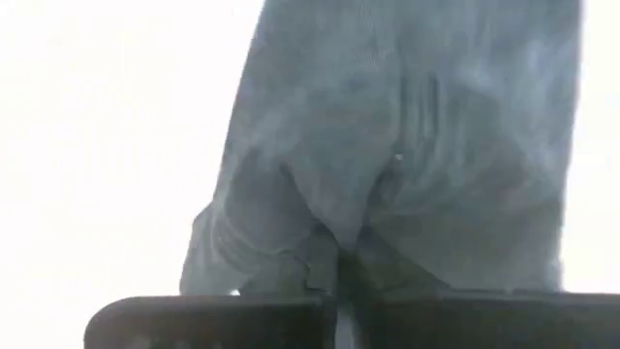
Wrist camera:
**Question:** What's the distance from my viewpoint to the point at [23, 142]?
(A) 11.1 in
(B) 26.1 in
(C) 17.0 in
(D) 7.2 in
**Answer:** D

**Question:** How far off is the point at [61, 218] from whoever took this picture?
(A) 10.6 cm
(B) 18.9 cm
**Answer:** B

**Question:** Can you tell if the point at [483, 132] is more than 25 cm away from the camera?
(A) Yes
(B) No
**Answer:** B

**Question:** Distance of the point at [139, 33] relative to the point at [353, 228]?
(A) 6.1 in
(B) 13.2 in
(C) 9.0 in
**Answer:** A

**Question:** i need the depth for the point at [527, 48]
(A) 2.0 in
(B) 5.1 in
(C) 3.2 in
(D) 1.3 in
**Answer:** B

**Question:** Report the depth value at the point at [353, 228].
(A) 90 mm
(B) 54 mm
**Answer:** A

